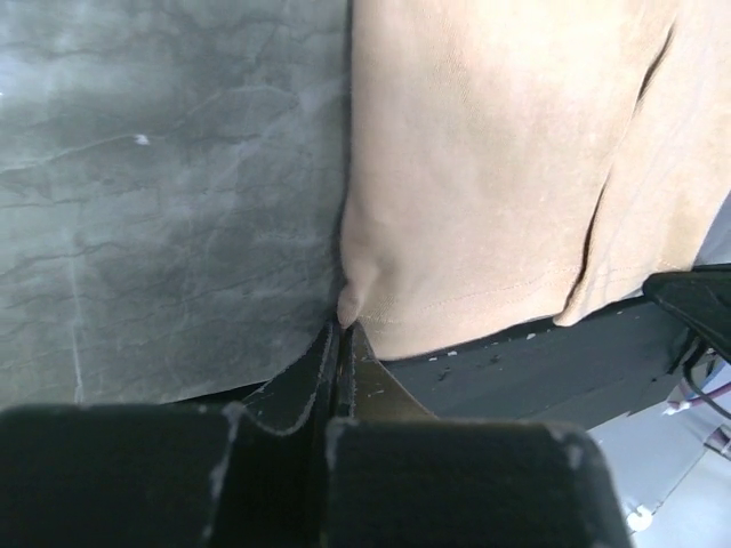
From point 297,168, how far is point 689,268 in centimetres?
23.5

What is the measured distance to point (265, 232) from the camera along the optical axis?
4.83 inches

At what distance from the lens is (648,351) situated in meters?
0.316

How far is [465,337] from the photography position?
0.186 metres

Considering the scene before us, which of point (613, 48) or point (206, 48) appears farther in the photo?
point (613, 48)

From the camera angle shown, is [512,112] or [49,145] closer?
[49,145]

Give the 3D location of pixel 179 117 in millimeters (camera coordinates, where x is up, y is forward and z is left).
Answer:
(35, 98, 40)

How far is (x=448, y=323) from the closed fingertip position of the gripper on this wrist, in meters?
0.047

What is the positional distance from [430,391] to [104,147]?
15.9 centimetres

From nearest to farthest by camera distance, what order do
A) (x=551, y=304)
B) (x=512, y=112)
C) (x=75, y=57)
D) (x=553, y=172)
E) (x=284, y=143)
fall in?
(x=75, y=57) → (x=284, y=143) → (x=512, y=112) → (x=553, y=172) → (x=551, y=304)

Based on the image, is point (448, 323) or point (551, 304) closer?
point (448, 323)

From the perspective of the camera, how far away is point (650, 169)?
191mm

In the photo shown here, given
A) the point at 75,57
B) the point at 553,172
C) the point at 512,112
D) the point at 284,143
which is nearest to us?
the point at 75,57

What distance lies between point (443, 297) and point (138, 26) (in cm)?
12.3

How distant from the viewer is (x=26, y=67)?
0.266 ft

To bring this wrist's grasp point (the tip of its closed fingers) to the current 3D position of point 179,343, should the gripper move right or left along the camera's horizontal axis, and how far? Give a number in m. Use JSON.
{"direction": "left", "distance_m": 0.047}

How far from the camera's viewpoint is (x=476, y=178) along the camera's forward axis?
0.146 metres

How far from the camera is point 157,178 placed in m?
0.102

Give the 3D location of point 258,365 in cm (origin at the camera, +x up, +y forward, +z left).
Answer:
(-2.9, 14.7, 3.4)

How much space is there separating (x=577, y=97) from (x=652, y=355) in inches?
10.08

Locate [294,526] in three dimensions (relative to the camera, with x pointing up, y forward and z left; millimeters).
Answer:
(-35, 62, 10)

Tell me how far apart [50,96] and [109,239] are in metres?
0.032

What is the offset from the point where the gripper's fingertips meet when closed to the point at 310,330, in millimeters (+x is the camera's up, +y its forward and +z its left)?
(0, 1, 12)

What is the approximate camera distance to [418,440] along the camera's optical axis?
0.105 ft

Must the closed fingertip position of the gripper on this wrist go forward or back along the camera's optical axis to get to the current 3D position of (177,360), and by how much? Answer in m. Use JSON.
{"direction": "back", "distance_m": 0.019}

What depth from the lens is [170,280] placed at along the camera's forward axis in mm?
116

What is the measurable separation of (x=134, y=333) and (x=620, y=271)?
217 mm
